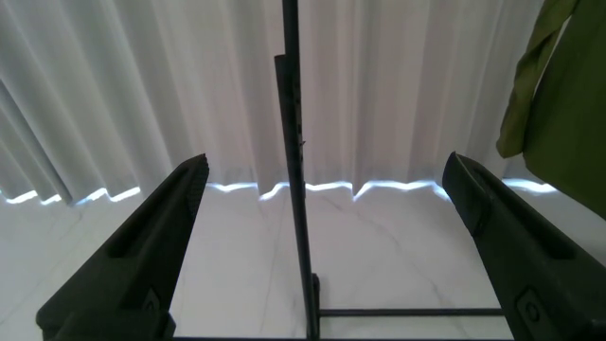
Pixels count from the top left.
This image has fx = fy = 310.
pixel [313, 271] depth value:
41.0 in.
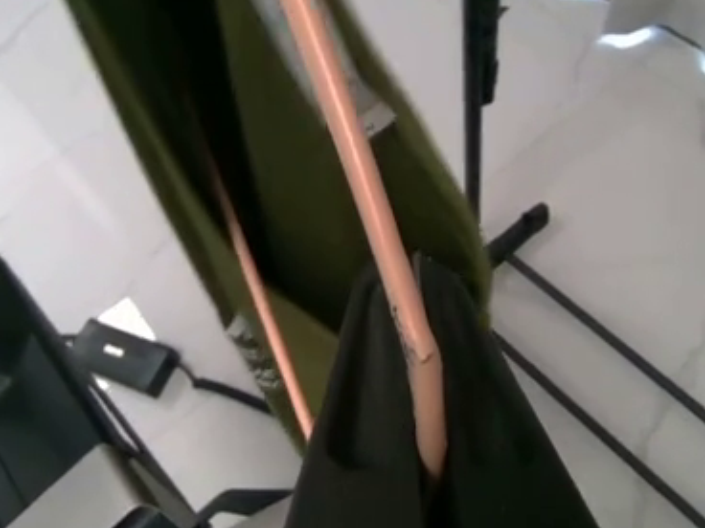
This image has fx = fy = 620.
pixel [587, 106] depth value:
54.5 in.
